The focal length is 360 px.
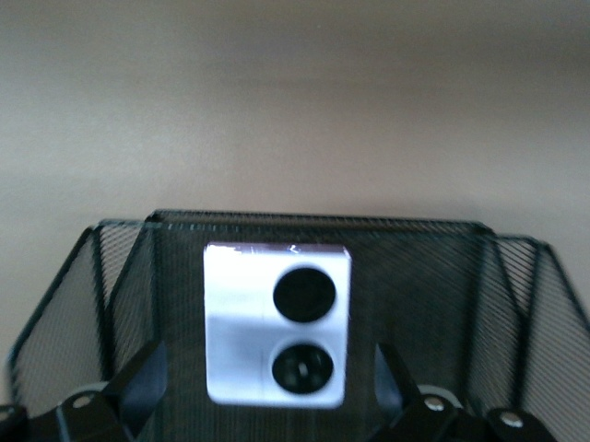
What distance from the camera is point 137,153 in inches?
10.17

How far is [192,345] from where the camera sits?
273 millimetres

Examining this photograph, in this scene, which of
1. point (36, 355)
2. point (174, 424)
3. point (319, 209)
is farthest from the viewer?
point (174, 424)

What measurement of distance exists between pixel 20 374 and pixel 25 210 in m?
0.171

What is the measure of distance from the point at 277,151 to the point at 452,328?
18.4 cm

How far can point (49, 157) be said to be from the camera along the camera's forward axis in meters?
0.261

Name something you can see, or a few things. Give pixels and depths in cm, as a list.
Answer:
- lavender-white phone [277, 324]: 23.7 cm

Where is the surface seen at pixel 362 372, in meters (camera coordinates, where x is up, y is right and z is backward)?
(-0.115, 0.050, -0.272)

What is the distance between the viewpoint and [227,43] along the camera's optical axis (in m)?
0.247

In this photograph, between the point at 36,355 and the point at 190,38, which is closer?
the point at 36,355

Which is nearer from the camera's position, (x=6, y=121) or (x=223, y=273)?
(x=223, y=273)

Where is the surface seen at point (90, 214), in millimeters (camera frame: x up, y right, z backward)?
(6, -155, -265)

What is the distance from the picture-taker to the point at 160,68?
0.251 meters

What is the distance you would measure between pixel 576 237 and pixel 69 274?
32.4 centimetres

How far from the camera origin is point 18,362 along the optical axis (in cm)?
14.2

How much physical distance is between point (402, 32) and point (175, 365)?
0.967 feet

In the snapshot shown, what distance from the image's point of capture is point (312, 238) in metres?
0.258

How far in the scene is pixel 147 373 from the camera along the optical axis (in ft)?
0.434
